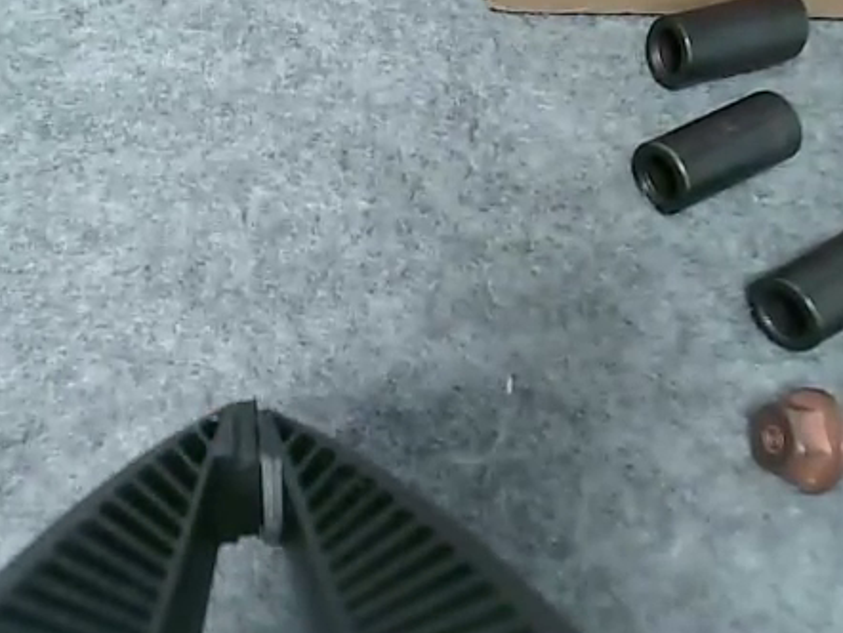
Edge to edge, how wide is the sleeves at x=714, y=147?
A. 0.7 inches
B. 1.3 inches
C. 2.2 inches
A
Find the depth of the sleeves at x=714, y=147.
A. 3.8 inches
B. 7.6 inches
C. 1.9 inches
B
